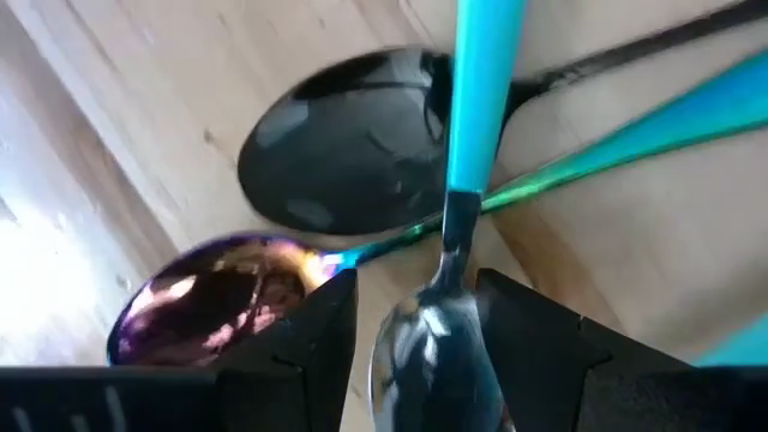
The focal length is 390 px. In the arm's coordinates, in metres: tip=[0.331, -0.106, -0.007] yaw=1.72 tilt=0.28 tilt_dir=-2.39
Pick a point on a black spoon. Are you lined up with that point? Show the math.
Black spoon: at (342, 150)
Where the gripper would land: (422, 287)
Gap right in the image ≈ -0.023 m
Gap up in the image ≈ 0.038 m
Image right, in the arm's axes = (cos(yaw), sin(yaw)) = (cos(1.72), sin(1.72)) = (-0.149, 0.989)
Image up, in the arm's axes = (-sin(yaw), cos(yaw)) = (-0.989, -0.149)
Move = gap right * image right + gap up * image up = -0.023 * (-0.149, 0.989) + 0.038 * (-0.989, -0.149) = (-0.034, -0.028) m
Goal = tip + move = (0.331, -0.106) + (-0.034, -0.028) = (0.297, -0.134) m
Length of the move = sqrt((-0.034)^2 + (-0.028)^2) = 0.044 m
Lined up (within 0.02 m)? 0.044 >= 0.02, so no
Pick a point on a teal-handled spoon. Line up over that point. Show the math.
Teal-handled spoon: at (480, 96)
Where the gripper would land: (422, 287)
Gap right in the image ≈ 0.014 m
Gap up in the image ≈ 0.050 m
Image right, in the arm's axes = (cos(yaw), sin(yaw)) = (cos(1.72), sin(1.72)) = (-0.149, 0.989)
Image up, in the arm's axes = (-sin(yaw), cos(yaw)) = (-0.989, -0.149)
Move = gap right * image right + gap up * image up = 0.014 * (-0.149, 0.989) + 0.050 * (-0.989, -0.149) = (-0.052, 0.006) m
Goal = tip + move = (0.331, -0.106) + (-0.052, 0.006) = (0.279, -0.100) m
Length of the move = sqrt((-0.052)^2 + 0.006^2) = 0.052 m
Lined up before moving (within 0.02 m)? 0.052 >= 0.02, so no
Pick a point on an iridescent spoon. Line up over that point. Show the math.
Iridescent spoon: at (216, 294)
Where the gripper would land: (422, 287)
Gap right in the image ≈ -0.060 m
Gap up in the image ≈ -0.003 m
Image right, in the arm's axes = (cos(yaw), sin(yaw)) = (cos(1.72), sin(1.72)) = (-0.149, 0.989)
Image up, in the arm's axes = (-sin(yaw), cos(yaw)) = (-0.989, -0.149)
Move = gap right * image right + gap up * image up = -0.060 * (-0.149, 0.989) + (-0.003) * (-0.989, -0.149) = (0.012, -0.059) m
Goal = tip + move = (0.331, -0.106) + (0.012, -0.059) = (0.343, -0.165) m
Length of the move = sqrt(0.012^2 + (-0.059)^2) = 0.060 m
Lined up before moving (within 0.02 m)? 0.060 >= 0.02, so no
